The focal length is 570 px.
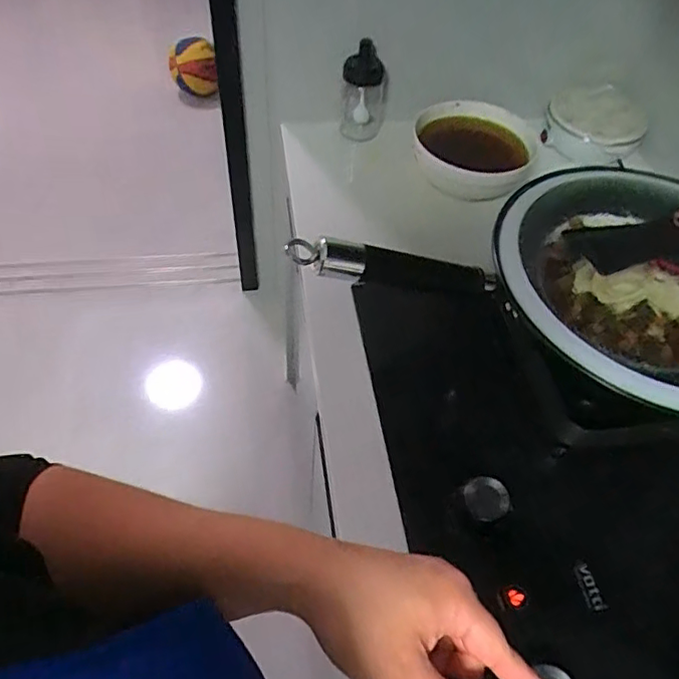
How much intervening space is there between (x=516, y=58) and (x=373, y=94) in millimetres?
291

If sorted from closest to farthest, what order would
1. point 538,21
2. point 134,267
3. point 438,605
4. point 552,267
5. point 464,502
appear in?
point 438,605, point 464,502, point 552,267, point 538,21, point 134,267

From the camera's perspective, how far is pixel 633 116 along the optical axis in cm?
91.7

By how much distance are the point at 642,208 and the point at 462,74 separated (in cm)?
54.5

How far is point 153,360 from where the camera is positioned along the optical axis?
184.1 cm

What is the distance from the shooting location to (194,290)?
1.788m

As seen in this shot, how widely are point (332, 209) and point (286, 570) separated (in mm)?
933

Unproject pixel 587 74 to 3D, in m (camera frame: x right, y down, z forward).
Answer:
(0.469, -0.501, 1.087)

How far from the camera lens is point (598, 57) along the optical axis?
1072mm

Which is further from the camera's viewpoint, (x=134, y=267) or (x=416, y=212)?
(x=134, y=267)

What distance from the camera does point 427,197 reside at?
1.119 m

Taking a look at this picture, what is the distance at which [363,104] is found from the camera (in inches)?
39.09

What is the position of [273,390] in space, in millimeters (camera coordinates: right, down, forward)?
(-184, 142, 1600)

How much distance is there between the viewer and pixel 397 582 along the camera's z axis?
284 millimetres

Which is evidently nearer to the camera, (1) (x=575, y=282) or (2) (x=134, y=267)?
(1) (x=575, y=282)

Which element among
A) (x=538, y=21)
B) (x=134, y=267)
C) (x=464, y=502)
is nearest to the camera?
(x=464, y=502)

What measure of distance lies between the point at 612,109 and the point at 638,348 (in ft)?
1.842

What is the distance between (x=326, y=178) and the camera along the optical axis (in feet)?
3.648

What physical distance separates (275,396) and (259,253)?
1.352 feet

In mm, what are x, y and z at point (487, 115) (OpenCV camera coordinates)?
(249, -377, 962)

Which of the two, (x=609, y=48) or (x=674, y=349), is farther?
(x=609, y=48)

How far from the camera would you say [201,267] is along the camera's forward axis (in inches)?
70.67

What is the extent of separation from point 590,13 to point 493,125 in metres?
0.292
